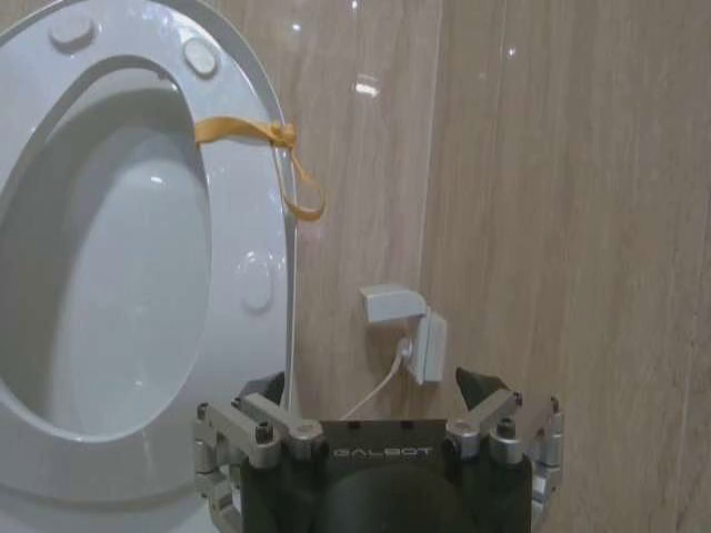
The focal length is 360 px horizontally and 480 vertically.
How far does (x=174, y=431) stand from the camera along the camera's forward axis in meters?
0.359

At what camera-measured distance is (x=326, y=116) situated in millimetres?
746

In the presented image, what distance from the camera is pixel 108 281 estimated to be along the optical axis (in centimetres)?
42.1

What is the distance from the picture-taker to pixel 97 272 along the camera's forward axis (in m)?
0.420

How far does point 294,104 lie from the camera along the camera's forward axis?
28.88 inches

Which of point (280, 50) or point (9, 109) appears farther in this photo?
point (280, 50)

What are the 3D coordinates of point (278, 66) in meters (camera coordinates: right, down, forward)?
(-0.166, -0.316, 0.730)

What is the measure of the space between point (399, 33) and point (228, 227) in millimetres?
595

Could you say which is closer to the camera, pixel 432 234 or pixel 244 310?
pixel 244 310

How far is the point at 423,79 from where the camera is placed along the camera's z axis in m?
0.797

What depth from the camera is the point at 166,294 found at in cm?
43.2

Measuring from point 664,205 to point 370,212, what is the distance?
19.85 inches

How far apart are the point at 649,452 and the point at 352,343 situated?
1.643 feet

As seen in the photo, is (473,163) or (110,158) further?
(473,163)

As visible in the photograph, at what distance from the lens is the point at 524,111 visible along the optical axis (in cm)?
54.4

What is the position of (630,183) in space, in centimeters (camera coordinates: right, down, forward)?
(27.6, -6.7, 36.1)

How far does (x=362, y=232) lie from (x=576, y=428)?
1.532 ft
